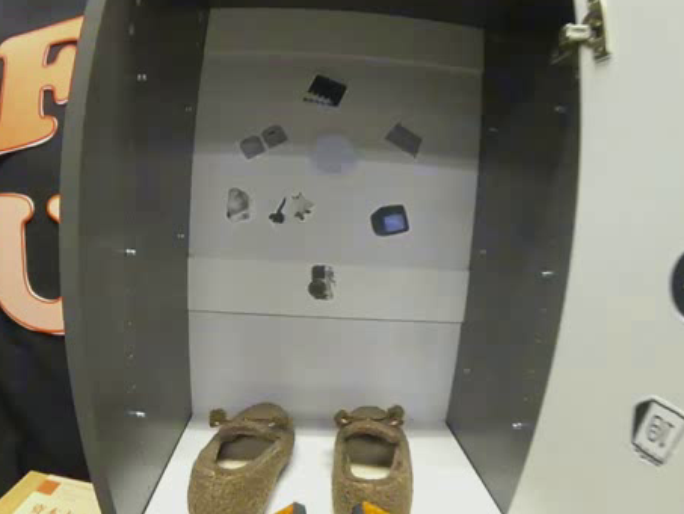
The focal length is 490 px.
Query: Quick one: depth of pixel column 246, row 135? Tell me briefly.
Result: Roughly 21.8in from the viewpoint.
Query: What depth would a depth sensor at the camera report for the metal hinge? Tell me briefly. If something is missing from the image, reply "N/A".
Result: Close to 11.0in.
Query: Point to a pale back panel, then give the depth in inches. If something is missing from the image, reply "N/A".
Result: column 332, row 192, 22.2in
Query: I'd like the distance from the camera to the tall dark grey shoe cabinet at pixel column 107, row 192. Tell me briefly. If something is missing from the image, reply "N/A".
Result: Around 12.4in.
